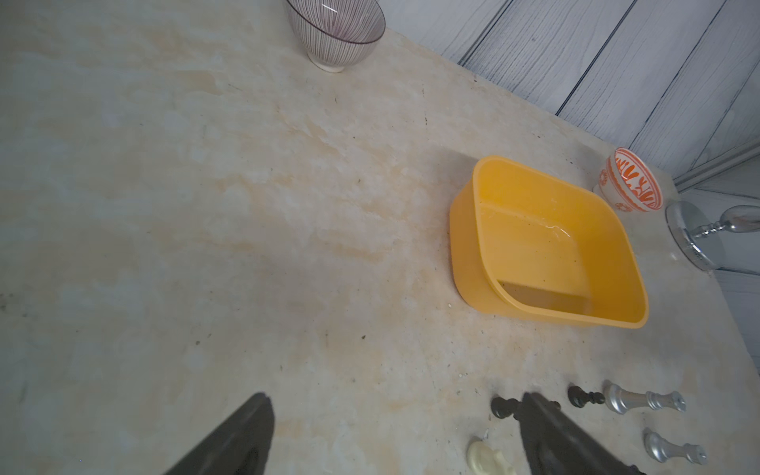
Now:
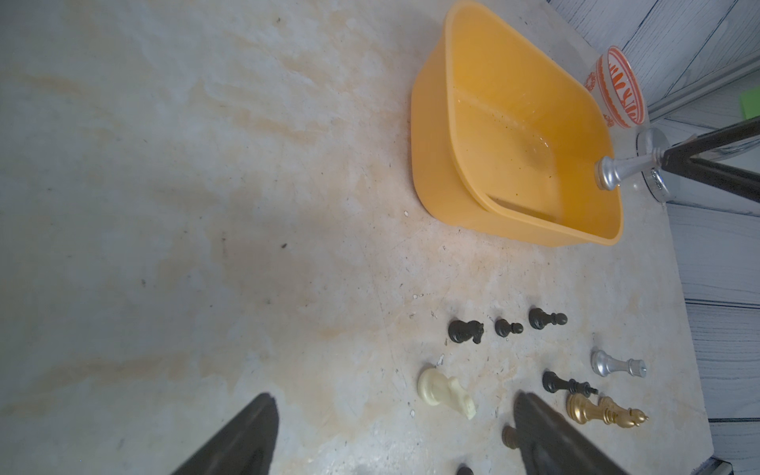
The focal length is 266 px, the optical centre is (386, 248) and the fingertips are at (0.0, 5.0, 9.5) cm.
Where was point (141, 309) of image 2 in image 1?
[279, 386]
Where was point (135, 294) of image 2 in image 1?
[276, 376]
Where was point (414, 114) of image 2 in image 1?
[452, 229]
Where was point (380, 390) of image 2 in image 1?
[436, 458]
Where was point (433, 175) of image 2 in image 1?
[469, 278]
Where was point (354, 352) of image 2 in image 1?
[414, 423]
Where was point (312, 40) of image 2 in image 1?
[380, 189]
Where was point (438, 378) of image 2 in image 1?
[484, 450]
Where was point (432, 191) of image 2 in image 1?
[468, 289]
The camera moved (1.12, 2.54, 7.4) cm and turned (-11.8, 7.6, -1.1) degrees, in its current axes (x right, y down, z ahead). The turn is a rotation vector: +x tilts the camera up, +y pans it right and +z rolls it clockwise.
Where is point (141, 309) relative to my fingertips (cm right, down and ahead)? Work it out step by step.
Match in image 1: (279, 386)
Lens distortion: small
With the camera's turn undone = (279, 386) rotated by (11.8, -7.6, 1.1) degrees = (244, 326)
Disparity in x = 244 − 141 = 103 px
Pixels from centre = 244 − 386 = -142 px
Depth = (focal length × move right − pixels from centre × move ahead) / disparity = (266 × 1.12 − (-142) × 7.4) / 103 = (297.92 − (-1050.8)) / 103 = 1348.72 / 103 = 13.1 cm
Right of the camera ≈ -12.1 cm
Down from the camera ≈ 2.8 cm
From the fingertips = (right, down, depth) − fingertips = (-12.1, 2.8, 13.1) − (0.0, 5.0, 9.5) = (-12.1, -2.2, 3.6) cm
Would closing now pinch that exact spot? no
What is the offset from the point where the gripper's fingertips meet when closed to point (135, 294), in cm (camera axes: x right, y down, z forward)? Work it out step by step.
Match in image 1: (276, 376)
Lens distortion: small
With the camera's turn undone = (276, 376) rotated by (11.8, -7.6, 1.1) degrees = (240, 317)
Disparity in x = 240 − 135 = 105 px
Pixels from centre = 240 − 386 = -146 px
Depth = (focal length × move right − pixels from centre × move ahead) / disparity = (266 × 1.12 − (-146) × 7.4) / 105 = (297.92 − (-1080.4)) / 105 = 1378.32 / 105 = 13.1 cm
Right of the camera ≈ -12.4 cm
Down from the camera ≈ 2.1 cm
From the fingertips = (right, down, depth) − fingertips = (-12.4, 2.1, 13.1) − (0.0, 5.0, 9.5) = (-12.4, -2.9, 3.6) cm
Would closing now pinch that exact spot? no
